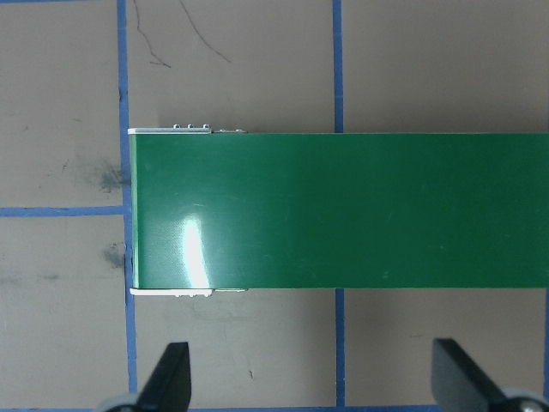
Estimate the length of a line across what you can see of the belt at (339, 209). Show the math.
Real span ≈ 14.7 cm
Edge pixels: (339, 134), (339, 287)
Apparent span = 287 − 134 = 153 px
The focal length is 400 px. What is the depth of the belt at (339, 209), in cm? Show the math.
Depth = focal length × real span / apparent span = 400 × 14.7 / 153 = 38.4 cm
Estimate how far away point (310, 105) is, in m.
0.45
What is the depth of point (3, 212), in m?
0.46
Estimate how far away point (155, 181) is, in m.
0.38
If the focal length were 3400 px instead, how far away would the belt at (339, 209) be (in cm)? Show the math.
Depth = focal length × real span / apparent span = 3400 × 14.7 / 153 = 326.7 cm
